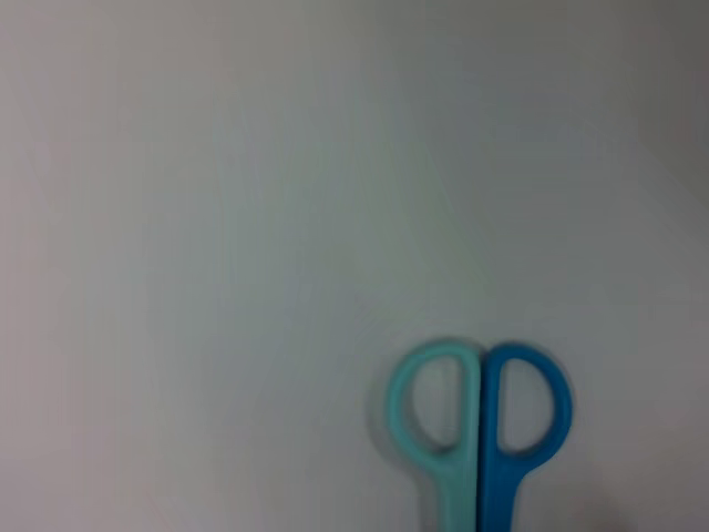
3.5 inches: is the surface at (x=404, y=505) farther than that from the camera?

yes

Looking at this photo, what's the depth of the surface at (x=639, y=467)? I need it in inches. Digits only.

7.7

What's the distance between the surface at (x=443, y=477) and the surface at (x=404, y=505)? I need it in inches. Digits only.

0.5

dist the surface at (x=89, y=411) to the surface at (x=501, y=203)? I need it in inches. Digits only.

5.0

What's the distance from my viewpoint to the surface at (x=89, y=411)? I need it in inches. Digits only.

7.0

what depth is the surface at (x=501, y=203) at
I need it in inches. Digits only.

7.7

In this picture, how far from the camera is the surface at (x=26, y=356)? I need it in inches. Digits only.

6.9

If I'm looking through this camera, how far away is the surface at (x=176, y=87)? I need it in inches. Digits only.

7.3

